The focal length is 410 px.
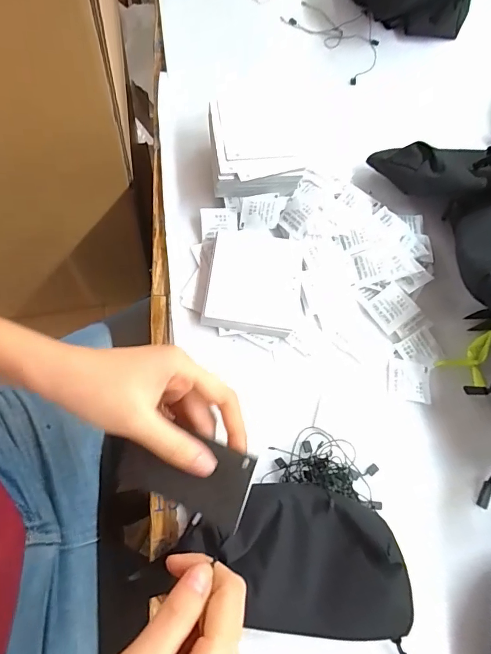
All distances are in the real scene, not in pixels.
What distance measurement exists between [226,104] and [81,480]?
1.655ft

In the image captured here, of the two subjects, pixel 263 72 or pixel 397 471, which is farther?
pixel 263 72

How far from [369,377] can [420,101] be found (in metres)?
0.44

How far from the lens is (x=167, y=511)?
1.158 ft

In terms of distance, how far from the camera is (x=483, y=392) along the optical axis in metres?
0.41

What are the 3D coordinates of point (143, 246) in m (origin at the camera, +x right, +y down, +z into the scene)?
(-0.167, -0.131, 0.658)

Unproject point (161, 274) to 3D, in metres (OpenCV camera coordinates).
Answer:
(-0.092, -0.057, 0.440)

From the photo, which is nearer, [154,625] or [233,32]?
[154,625]

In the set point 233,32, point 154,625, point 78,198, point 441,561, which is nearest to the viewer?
point 154,625

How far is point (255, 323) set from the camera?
403mm

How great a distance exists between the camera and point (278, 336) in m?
0.42

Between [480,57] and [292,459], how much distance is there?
0.66 metres

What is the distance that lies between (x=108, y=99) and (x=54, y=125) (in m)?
0.07

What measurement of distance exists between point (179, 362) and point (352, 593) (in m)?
0.22

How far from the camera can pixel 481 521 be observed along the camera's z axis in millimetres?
379

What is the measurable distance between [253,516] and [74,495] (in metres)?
0.19

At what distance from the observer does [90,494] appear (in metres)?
0.40

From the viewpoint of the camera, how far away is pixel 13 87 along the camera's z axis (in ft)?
1.16

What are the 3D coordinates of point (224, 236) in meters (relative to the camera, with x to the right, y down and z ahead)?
(-0.024, -0.096, 0.432)

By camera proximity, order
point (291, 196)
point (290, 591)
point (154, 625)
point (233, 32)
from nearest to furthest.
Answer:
point (154, 625), point (290, 591), point (291, 196), point (233, 32)

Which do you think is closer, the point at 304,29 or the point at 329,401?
the point at 329,401

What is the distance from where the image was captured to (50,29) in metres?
0.31

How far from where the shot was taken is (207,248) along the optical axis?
0.45 m
